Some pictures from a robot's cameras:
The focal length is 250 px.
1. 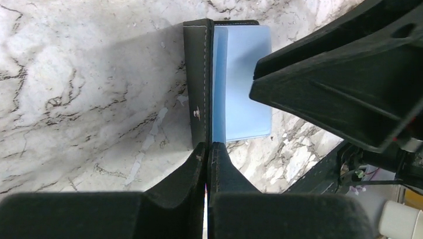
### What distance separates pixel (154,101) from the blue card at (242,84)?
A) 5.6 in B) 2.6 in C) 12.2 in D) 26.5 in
B)

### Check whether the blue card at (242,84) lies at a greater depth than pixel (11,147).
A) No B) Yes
B)

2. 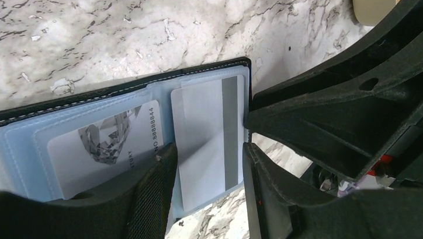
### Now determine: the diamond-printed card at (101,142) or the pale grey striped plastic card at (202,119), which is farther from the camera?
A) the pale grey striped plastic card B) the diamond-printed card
A)

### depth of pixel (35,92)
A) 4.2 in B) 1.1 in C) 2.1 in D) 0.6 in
A)

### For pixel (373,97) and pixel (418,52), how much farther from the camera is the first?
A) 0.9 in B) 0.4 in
A)

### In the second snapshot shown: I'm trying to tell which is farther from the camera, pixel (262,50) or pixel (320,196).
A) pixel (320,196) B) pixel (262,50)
B)

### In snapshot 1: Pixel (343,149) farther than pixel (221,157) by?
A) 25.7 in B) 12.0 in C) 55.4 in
B)

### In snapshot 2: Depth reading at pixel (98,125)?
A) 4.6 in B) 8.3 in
A)

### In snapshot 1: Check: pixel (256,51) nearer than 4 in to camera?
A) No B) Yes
A)

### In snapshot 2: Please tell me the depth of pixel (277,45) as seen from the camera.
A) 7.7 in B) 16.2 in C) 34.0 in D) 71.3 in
A)

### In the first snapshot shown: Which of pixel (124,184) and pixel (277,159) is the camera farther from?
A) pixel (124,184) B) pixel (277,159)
B)

